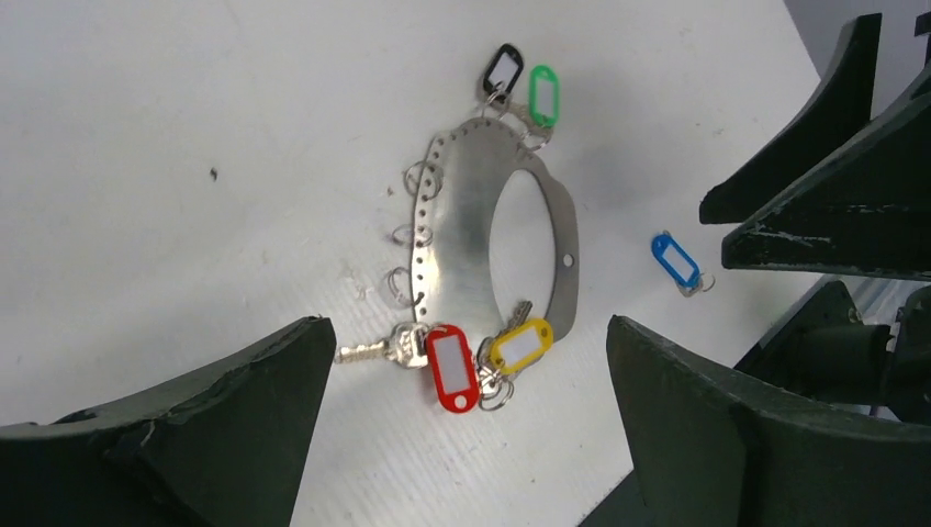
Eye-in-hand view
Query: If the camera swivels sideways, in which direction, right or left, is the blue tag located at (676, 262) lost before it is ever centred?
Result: left
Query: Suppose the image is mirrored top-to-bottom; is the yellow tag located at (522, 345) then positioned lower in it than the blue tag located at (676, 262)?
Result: no
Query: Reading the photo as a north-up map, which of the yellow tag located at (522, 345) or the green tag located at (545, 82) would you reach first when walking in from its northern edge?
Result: the green tag
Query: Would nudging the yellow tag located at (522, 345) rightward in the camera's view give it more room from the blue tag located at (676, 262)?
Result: no
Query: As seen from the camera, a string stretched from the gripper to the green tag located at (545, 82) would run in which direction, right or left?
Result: right
